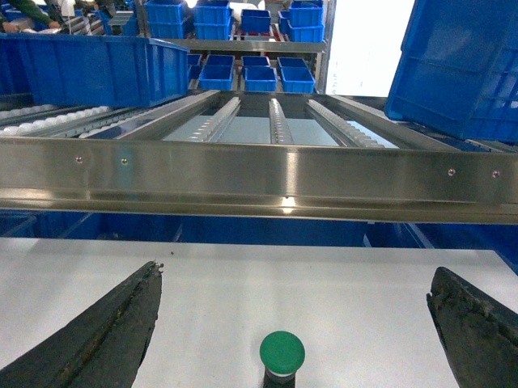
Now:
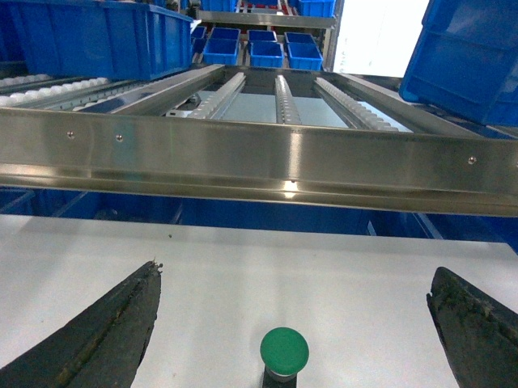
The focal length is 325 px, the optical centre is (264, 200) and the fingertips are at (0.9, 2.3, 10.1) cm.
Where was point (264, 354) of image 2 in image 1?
[263, 355]
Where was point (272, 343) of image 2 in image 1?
[270, 345]
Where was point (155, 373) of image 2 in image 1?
[159, 382]
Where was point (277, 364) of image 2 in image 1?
[275, 364]
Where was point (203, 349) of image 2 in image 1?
[205, 358]
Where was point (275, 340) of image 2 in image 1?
[274, 343]
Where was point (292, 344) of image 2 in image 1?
[290, 346]
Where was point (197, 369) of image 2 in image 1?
[200, 376]
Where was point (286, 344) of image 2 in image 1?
[284, 346]
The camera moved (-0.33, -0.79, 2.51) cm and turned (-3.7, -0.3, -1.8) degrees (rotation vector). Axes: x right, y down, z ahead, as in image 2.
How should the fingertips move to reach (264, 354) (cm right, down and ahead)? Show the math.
Same point in image 1: (263, 355)
Lens distortion: small
Corrected for the turn = (263, 355) rotated by (3.7, 0.3, 1.8) degrees = (260, 330)
Shift in y = 330 - 354 = -24 px
Pixels from centre = 330 - 200 = 130 px
Depth = (focal length × move down - pixels from centre × move ahead) / shift = (325 × (-0.79) - 130 × 2.51) / (-24) = (-256.75 - 326.3) / (-24) = -583.05 / (-24) = 24.3 cm
Right of the camera ≈ 0.0 cm
Down from the camera ≈ 11.7 cm
Offset = (right, down, depth) - fingertips = (0.0, 11.7, 24.3) - (0.9, 2.3, 10.1) = (-0.9, 9.4, 14.2) cm
Would the fingertips close on that exact spot? no
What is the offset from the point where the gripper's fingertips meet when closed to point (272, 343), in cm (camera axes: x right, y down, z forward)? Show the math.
Same point in image 1: (270, 345)
Lens distortion: small
Corrected for the turn = (270, 345) rotated by (3.7, 0.3, 1.8) degrees = (267, 321)
Shift in y = 321 - 343 = -22 px
Pixels from centre = 321 - 200 = 121 px
Depth = (focal length × move down - pixels from centre × move ahead) / shift = (325 × (-0.79) - 121 × 2.51) / (-22) = (-256.75 - 303.71) / (-22) = -560.46 / (-22) = 25.5 cm
Right of the camera = (x - centre x) × depth / focal length = (272 - 264) × 25.5 / 325 = 0.6 cm
Down from the camera = (y - centre y) × depth / focal length = (343 - 200) × 25.5 / 325 = 11.2 cm
Offset = (right, down, depth) - fingertips = (0.6, 11.2, 25.5) - (0.9, 2.3, 10.1) = (-0.3, 8.9, 15.4) cm
Would the fingertips close on that exact spot? no
